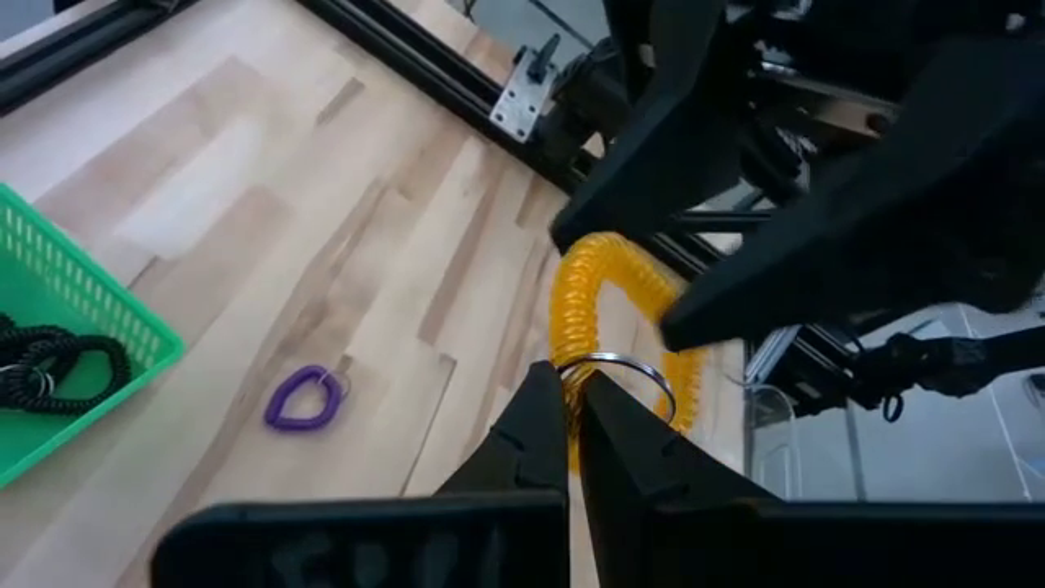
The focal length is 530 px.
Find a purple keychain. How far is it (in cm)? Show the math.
Position in the image: (314, 373)
Endpoints: (278, 430), (331, 377)
Apparent size = sqrt((331 - 278)^2 + (430 - 377)^2) = 75 px
True size ≈ 5.1 cm
Distance = focal length * true size / apparent size = 530 * 5.1 / 75 = 36.0 cm
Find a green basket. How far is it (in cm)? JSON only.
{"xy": [59, 291], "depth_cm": 32.0}
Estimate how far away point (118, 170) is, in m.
0.381
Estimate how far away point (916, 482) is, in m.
2.372
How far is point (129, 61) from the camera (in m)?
0.423
